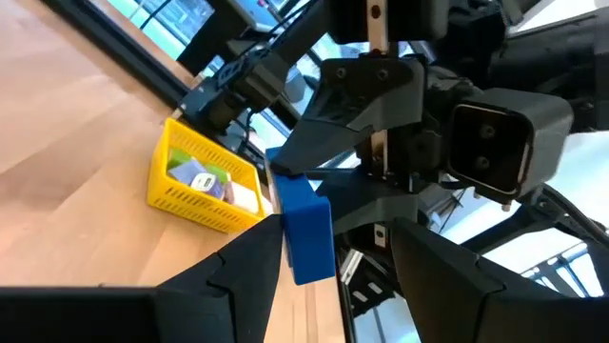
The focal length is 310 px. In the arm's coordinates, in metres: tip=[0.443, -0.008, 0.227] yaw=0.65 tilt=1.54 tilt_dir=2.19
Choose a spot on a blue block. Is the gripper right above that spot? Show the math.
Blue block: at (305, 208)
Where the gripper would land: (321, 239)
Error right in the picture ≈ -0.012 m
Error up in the picture ≈ 0.000 m
Picture right, in the arm's axes = (cos(yaw), sin(yaw)) = (cos(0.65), sin(0.65)) = (0.796, 0.605)
Picture up, in the arm's axes = (-sin(yaw), cos(yaw)) = (-0.605, 0.796)
Move = error right × picture right + error up × picture up = -0.012 × (0.796, 0.605) + 0.000 × (-0.605, 0.796) = (-0.010, -0.007) m
Target = tip + move = (0.443, -0.008) + (-0.010, -0.007) = (0.433, -0.015) m
Distance to move = √((-0.010)² + (-0.007)²) = 0.012 m
Lined up (within 0.02 m)? 0.012 < 0.02, so yes
